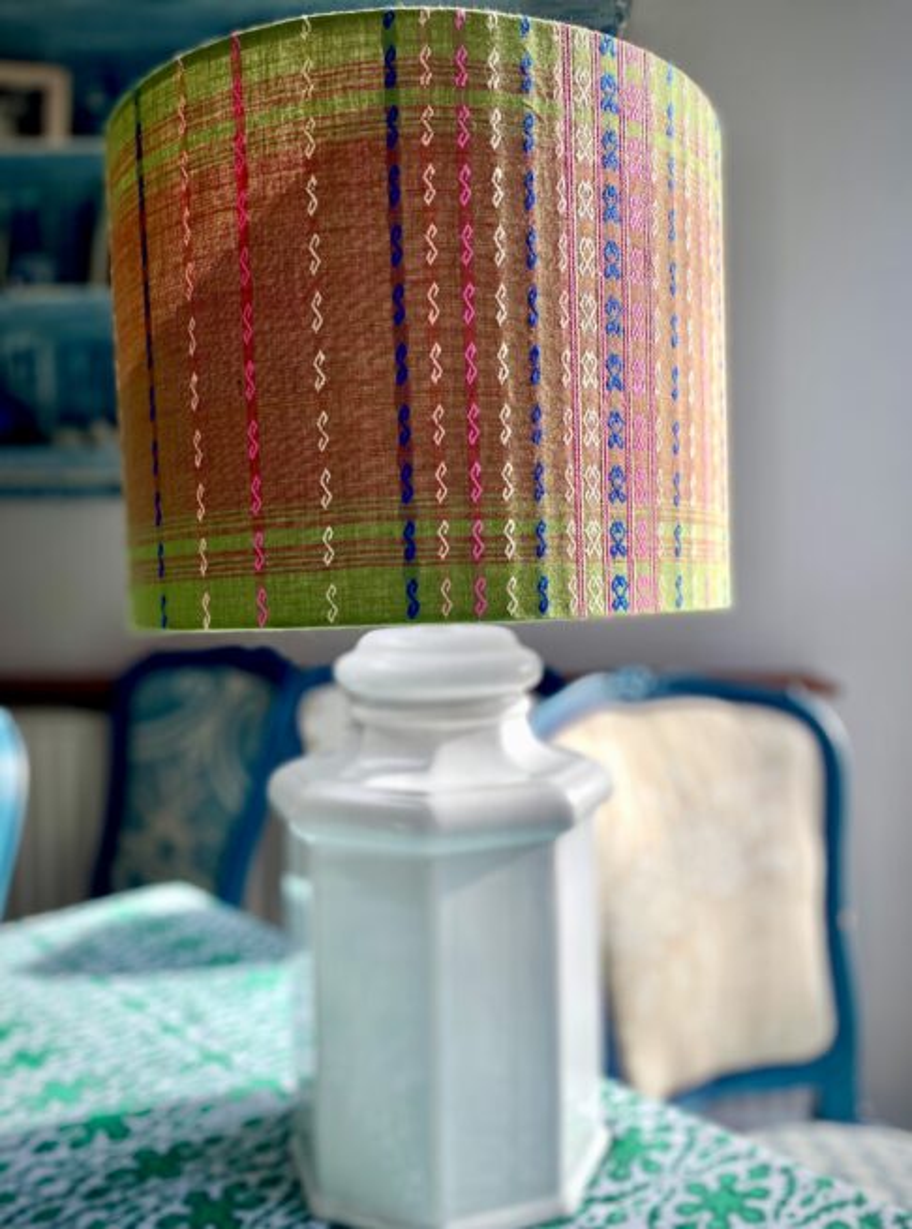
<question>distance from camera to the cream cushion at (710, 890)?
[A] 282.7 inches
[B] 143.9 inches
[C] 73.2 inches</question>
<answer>C</answer>
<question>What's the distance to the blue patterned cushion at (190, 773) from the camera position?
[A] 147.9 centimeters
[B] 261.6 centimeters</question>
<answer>B</answer>
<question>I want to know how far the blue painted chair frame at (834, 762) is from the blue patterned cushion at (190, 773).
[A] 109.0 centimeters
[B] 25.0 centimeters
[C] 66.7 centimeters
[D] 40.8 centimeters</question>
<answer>A</answer>
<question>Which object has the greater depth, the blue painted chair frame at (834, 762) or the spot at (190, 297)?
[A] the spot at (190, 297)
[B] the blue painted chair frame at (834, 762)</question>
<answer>B</answer>
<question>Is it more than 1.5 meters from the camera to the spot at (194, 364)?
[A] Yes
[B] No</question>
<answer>B</answer>
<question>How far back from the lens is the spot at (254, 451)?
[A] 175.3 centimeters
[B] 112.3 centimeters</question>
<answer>B</answer>
